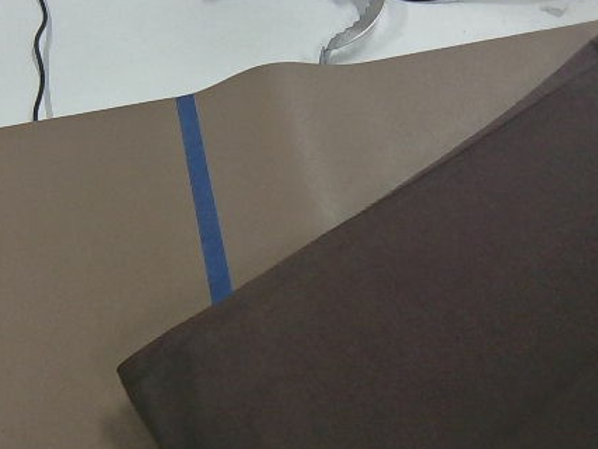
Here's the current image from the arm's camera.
Is the spot at (548, 115) or the spot at (67, 286) the nearer one?
spot at (67, 286)
What's the z-distance of the spot at (446, 126) from the camera (centimetres)?
34
Estimate how far the spot at (446, 126) lies from the spot at (548, 115) in the physical scene. In centimetres, please.
5
What's the length of the vector from the spot at (67, 286) to the spot at (60, 427) (centimetres)?
6
I want to know how far the spot at (60, 427) is from the camera. In centimetres, please.
26
Which is further into the scene, the spot at (306, 215) or the spot at (381, 423)?
spot at (306, 215)
Guess how far the spot at (427, 174) is from the lens. In centimetres, please.
32
how far is it the spot at (427, 174) to the spot at (306, 215)
In centimetres, please.
6
